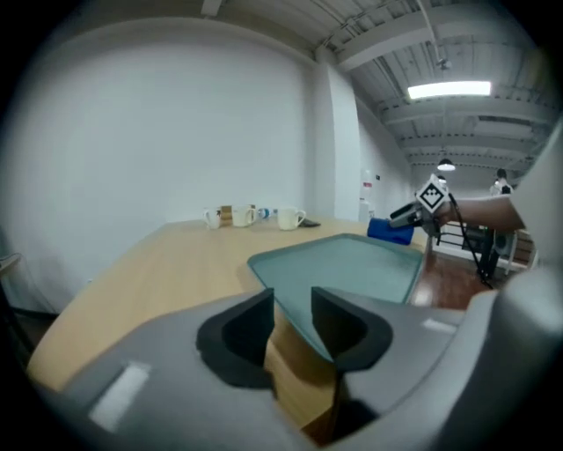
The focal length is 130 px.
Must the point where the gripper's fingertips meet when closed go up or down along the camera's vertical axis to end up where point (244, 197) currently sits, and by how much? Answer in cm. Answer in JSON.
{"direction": "up", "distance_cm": 24.2}

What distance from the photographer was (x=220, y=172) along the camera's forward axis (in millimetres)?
840

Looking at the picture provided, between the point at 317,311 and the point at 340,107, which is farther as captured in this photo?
the point at 340,107

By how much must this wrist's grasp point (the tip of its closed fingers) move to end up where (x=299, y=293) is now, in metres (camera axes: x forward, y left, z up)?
(0.055, -0.009, -0.042)

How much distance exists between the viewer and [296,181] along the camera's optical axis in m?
1.179

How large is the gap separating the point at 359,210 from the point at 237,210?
147.9 cm

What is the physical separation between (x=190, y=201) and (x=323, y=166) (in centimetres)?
116.3

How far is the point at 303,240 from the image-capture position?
1.320 feet

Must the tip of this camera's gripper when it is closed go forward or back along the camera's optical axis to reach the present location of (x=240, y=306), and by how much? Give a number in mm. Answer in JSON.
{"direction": "back", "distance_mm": 38}

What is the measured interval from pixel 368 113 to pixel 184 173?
294.4cm

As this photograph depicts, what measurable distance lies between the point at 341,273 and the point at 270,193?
0.949 metres

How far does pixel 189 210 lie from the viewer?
2.526ft

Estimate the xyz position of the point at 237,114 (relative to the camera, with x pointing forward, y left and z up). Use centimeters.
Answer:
(80.9, 37.6, 82.0)

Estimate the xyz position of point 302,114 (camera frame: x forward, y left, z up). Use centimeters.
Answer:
(110.3, -15.6, 108.8)

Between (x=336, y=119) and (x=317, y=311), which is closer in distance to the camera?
(x=317, y=311)

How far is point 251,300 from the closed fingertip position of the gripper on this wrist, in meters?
0.043

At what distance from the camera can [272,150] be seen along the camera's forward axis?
1014mm

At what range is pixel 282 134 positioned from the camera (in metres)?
1.037

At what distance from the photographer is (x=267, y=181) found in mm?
1039

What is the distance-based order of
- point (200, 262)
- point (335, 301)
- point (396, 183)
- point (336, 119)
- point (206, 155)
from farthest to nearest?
1. point (396, 183)
2. point (336, 119)
3. point (206, 155)
4. point (200, 262)
5. point (335, 301)

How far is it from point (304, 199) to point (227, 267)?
43.72 inches

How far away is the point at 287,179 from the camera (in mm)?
1130

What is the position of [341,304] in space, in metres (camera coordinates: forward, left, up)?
(0.073, -0.035, -0.052)

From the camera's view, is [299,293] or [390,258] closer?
[299,293]

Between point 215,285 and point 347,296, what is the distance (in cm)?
17.8

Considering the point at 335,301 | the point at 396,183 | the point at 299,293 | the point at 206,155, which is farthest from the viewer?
the point at 396,183

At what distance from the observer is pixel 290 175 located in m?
1.141
